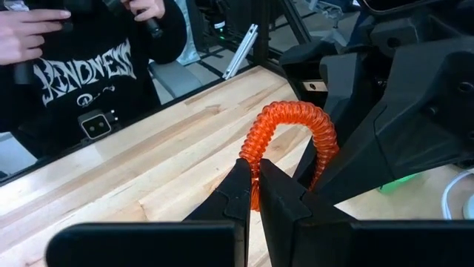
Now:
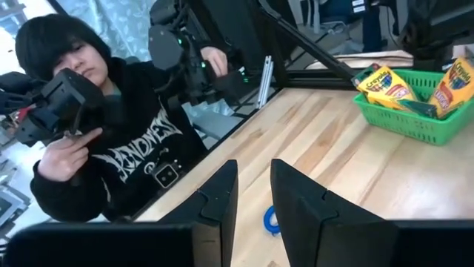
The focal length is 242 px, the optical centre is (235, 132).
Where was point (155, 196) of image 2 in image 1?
[79, 144]
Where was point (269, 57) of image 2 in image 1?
[255, 26]
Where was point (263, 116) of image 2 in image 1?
[227, 90]
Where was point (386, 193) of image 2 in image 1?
hidden
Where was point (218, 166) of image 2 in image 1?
[161, 133]
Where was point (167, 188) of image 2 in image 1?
[95, 139]
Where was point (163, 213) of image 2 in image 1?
[80, 168]
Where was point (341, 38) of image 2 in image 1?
[330, 23]
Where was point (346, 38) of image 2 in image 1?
[334, 26]
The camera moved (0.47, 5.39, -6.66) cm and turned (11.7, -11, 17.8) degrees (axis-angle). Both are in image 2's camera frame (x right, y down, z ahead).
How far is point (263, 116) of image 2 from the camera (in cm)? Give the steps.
Same point in image 1: (227, 90)
Lens distortion: small
Without the rotation = (227, 90) rotated by (-11.7, 11, -17.8) degrees = (268, 136)
Disparity in y = 136 - 116 = 20 px
Pixels from centre = 136 - 132 = 4 px
Depth = (focal length * move down - pixels from centre * move ahead) / disparity = (242 * 5.39 - 4 * (-6.66)) / 20 = (1304.38 - (-26.64)) / 20 = 1331.02 / 20 = 66.6 cm
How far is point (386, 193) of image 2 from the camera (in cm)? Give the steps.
Same point in image 1: hidden, so can't triangulate
Depth by eye: about 33.3 cm
